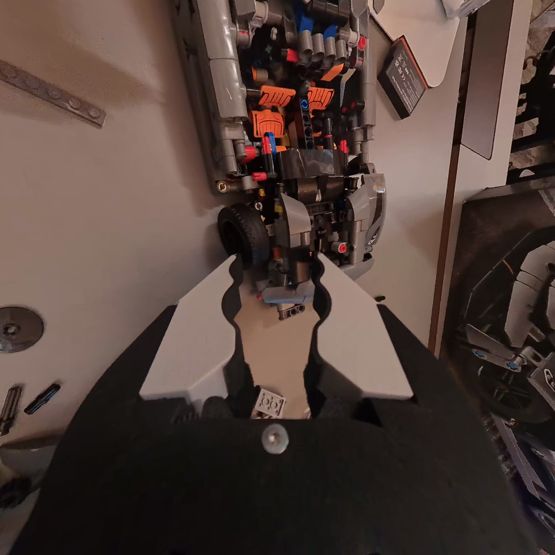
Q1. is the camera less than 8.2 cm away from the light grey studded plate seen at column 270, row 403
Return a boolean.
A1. False

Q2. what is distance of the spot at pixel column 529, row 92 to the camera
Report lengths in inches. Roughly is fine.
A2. 59 in, roughly.

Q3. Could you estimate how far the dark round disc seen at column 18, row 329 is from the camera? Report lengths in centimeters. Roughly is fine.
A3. Depth: 12 cm.

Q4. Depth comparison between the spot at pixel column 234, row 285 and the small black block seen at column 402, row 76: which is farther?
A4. The small black block seen at column 402, row 76 is further away.

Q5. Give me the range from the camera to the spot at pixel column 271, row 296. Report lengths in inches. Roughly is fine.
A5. Close to 6 in.

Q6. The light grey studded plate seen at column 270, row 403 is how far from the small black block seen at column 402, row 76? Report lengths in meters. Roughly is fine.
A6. Somewhere around 0.33 m.

